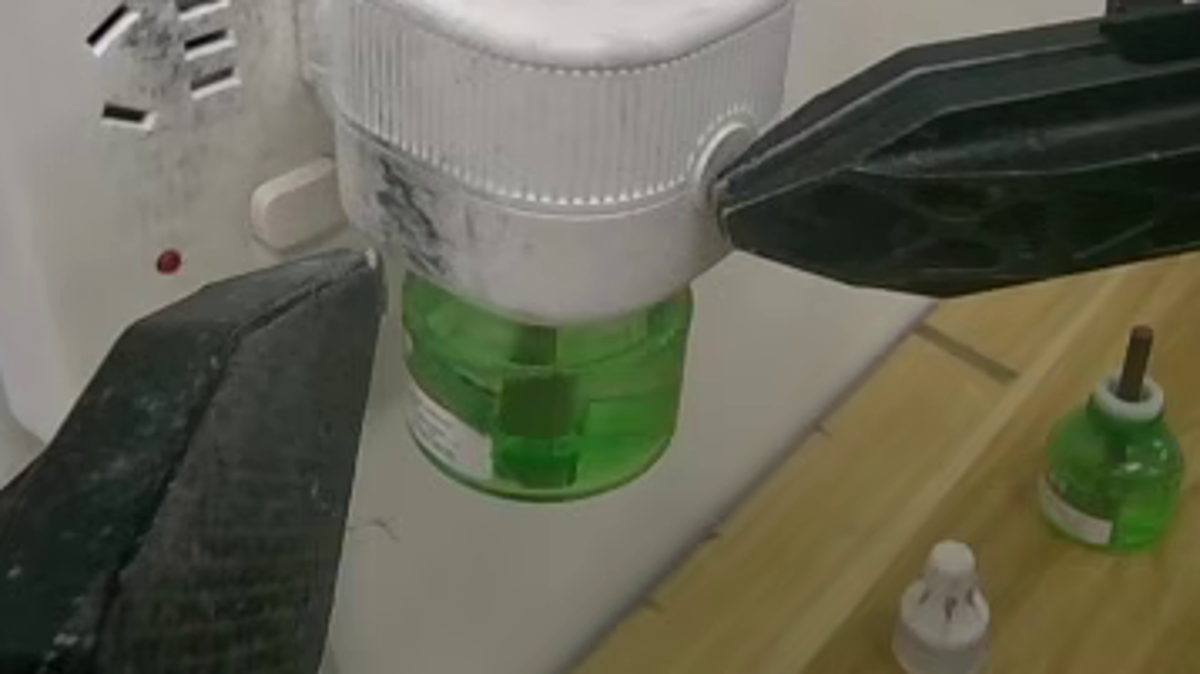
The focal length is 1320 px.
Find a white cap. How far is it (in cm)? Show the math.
Pixel: (943, 622)
Edges: (900, 615), (987, 615)
Apparent size = 987 − 900 = 87 px
True size ≈ 2.5 cm
Distance = focal length × true size / apparent size = 1320 × 2.5 / 87 = 37.9 cm
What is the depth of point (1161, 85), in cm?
15.0
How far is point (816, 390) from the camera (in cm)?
47.6
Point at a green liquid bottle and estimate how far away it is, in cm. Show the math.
Pixel: (527, 410)
Edges: (414, 385), (678, 401)
Apparent size = √((678 − 414)² + (401 − 385)²) = 264 px
True size ≈ 3.7 cm
Distance = focal length × true size / apparent size = 1320 × 3.7 / 264 = 18.5 cm
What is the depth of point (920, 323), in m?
0.531
